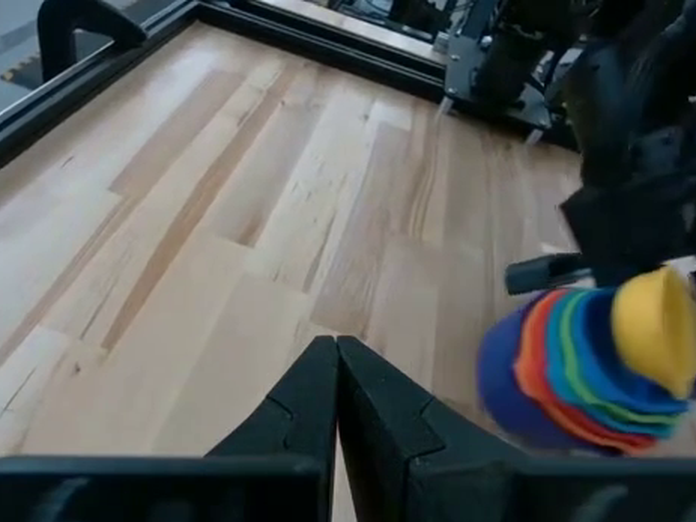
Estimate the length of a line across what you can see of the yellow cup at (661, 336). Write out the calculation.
True size ≈ 5.5 cm
Edge pixels: (640, 276), (683, 398)
Size in the image = sqrt((683 - 640)^2 + (398 - 276)^2) = 129 px
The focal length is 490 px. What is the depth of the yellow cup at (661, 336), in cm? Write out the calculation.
Depth = focal length * true size / size in the image = 490 * 5.5 / 129 = 20.9 cm
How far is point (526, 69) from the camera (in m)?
0.525
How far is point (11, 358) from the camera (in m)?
0.248
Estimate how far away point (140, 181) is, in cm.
36.1
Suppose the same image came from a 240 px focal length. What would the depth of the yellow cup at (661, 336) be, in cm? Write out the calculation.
Depth = focal length * true size / size in the image = 240 * 5.5 / 129 = 10.2 cm
